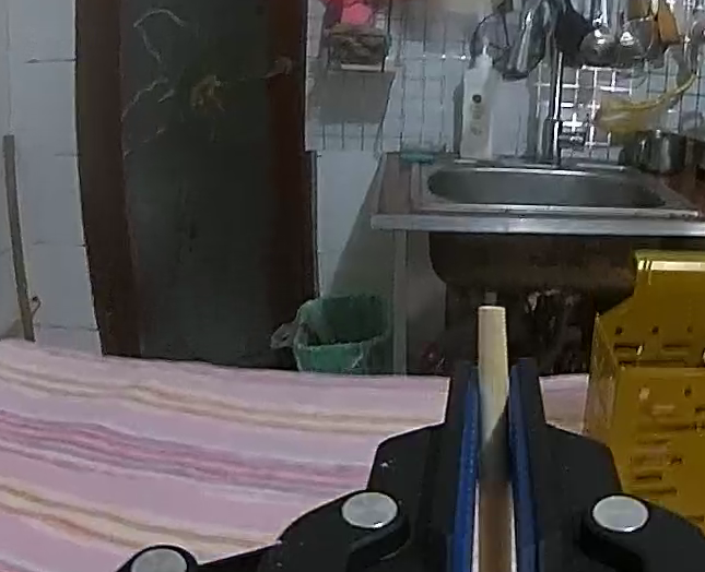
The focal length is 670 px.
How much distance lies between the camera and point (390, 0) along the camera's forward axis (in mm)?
1473

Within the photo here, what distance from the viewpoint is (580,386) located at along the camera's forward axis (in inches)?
20.77

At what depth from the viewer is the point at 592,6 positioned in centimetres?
137.3

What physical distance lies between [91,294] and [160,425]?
1.50 meters

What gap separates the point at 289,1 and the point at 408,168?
52.8cm

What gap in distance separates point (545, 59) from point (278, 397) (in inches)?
46.28

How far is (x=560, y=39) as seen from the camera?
1.36 metres

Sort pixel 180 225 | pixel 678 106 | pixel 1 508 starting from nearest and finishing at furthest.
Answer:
1. pixel 1 508
2. pixel 678 106
3. pixel 180 225

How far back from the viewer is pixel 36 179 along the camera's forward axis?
1745 millimetres

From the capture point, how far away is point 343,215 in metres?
1.69

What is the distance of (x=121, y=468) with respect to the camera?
0.44m

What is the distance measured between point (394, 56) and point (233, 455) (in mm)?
1277

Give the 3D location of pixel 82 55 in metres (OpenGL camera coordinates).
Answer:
(-0.741, 0.579, -1.620)

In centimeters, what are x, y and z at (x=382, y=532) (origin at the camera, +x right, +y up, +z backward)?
(0.3, -2.9, -7.7)

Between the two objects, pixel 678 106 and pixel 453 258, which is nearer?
pixel 453 258

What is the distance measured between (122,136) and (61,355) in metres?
1.25

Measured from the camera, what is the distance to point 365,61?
4.738 feet

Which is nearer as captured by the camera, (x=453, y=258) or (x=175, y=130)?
(x=453, y=258)

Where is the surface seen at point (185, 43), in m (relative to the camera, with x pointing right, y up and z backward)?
(-0.443, 0.596, -1.601)

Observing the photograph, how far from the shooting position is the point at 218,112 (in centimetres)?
165.5

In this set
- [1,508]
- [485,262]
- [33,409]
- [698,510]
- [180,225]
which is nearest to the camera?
[698,510]

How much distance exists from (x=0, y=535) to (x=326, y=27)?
55.03 inches
